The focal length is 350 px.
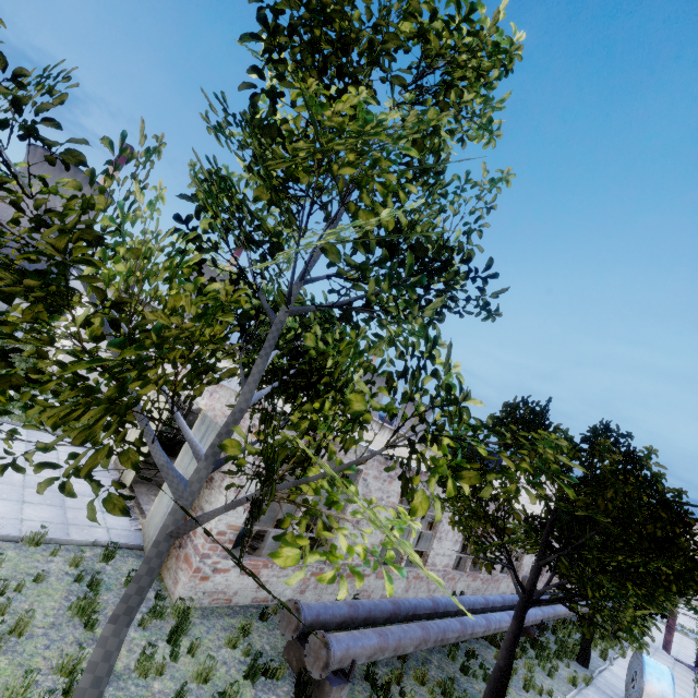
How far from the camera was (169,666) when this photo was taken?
650 centimetres

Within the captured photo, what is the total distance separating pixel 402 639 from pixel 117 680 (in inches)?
241

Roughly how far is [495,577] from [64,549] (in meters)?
21.5

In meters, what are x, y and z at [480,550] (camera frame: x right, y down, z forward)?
(3.18, 4.87, 8.45)

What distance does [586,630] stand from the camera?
26.9ft

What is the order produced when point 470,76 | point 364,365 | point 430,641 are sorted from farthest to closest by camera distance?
point 430,641 > point 470,76 > point 364,365

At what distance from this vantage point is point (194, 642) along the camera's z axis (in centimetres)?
706

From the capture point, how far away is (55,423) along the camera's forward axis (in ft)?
10.5

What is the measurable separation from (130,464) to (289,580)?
1861mm

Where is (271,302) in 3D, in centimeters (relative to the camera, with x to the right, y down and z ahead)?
(-132, -78, 591)

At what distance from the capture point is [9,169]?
8.58 feet

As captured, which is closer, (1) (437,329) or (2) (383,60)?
(1) (437,329)

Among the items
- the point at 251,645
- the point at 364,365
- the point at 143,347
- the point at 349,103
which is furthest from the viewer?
the point at 251,645

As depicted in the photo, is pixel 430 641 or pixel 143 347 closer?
pixel 143 347

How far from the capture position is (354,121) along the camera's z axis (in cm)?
404

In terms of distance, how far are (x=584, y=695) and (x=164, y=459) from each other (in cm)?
1817

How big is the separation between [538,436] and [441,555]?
15.9 meters

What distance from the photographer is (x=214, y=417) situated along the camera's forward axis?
10922mm

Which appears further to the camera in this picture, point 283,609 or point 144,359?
point 283,609

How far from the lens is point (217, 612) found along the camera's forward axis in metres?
8.56

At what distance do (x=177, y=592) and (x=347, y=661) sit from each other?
167 inches

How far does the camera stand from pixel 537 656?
14.2 m

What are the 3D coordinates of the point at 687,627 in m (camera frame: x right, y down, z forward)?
(43.60, 35.88, 44.94)
